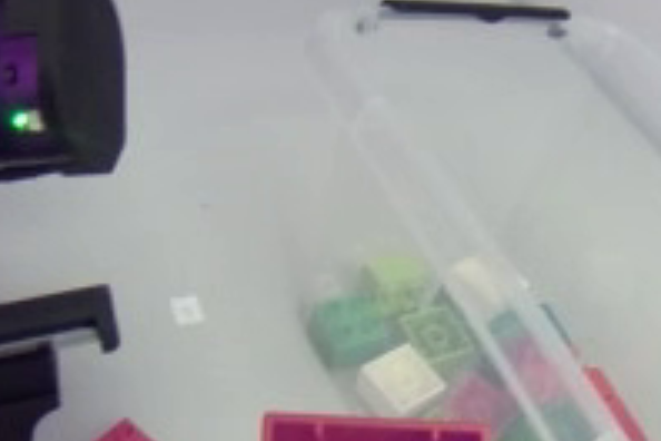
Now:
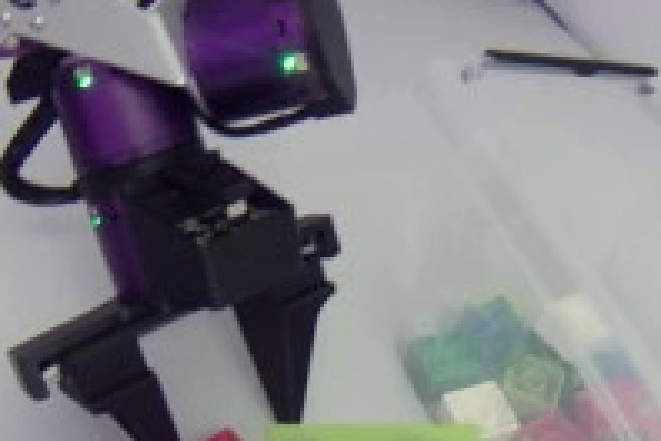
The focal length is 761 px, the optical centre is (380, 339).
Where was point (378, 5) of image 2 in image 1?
out of view
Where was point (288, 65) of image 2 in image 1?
moved
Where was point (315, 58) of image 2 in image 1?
moved
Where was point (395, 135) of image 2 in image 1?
[289, 86]
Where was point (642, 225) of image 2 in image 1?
[556, 174]
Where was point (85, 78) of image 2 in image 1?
moved
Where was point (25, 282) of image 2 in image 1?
out of view
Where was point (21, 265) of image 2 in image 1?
out of view
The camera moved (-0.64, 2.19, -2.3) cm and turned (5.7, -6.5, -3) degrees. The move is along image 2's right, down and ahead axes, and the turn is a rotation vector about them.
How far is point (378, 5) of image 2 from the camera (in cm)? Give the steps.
Match in image 1: out of view, so can't triangulate
Depth by eye ~ 81.0 cm
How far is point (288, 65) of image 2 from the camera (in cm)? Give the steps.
Match in image 1: it moved, so can't triangulate
Depth by eye ~ 28.0 cm
